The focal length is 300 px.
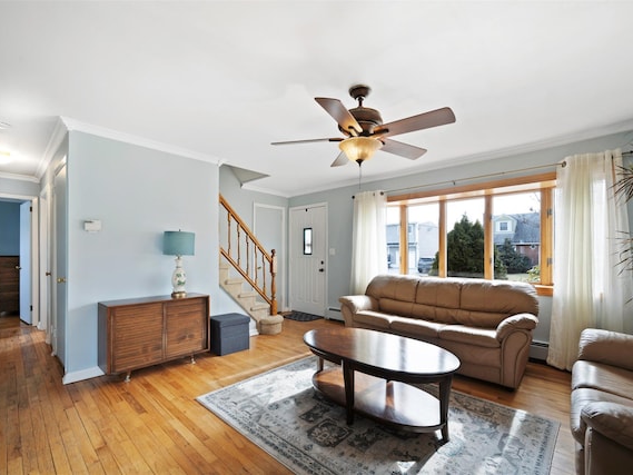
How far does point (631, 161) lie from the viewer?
9.32ft

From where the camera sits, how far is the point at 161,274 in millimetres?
3687

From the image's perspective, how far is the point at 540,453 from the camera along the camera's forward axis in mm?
1848

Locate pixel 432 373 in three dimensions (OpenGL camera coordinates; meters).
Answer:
(0.76, -0.88, -1.93)

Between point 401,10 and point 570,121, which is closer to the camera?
point 401,10

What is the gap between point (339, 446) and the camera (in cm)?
196

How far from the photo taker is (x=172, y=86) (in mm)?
2390

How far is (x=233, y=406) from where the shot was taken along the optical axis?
8.18 feet

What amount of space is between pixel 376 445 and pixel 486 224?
128 inches

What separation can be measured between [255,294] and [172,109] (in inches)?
111

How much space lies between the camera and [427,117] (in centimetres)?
199

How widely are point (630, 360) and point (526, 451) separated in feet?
3.30

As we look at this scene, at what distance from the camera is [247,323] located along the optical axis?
3932 millimetres

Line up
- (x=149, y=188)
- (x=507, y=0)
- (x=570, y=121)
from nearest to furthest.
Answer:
(x=507, y=0)
(x=570, y=121)
(x=149, y=188)

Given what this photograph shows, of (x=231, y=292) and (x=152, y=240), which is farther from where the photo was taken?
(x=231, y=292)

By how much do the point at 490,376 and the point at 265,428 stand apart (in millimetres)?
2110

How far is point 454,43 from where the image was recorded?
1806 mm

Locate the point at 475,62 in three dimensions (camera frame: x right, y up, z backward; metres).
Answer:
(1.07, 1.18, -1.98)

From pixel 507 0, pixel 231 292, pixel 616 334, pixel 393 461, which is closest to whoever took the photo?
pixel 507 0

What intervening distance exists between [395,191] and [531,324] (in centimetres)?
268

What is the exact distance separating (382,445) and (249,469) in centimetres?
84

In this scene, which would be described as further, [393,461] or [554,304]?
[554,304]

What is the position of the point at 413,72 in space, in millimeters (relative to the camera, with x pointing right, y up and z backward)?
(692, 1170, -2111)
